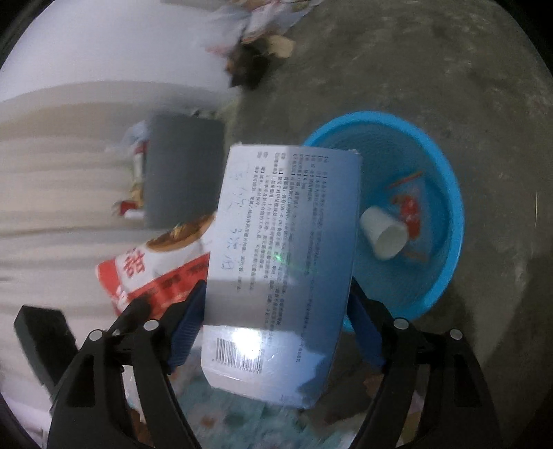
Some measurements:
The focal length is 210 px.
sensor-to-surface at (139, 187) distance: 87.6 centimetres
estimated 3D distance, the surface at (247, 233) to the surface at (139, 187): 103.5 centimetres
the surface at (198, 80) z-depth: 79.0 centimetres
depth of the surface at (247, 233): 9.8 centimetres
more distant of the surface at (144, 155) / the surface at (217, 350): the surface at (144, 155)
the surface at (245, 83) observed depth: 75.1 centimetres
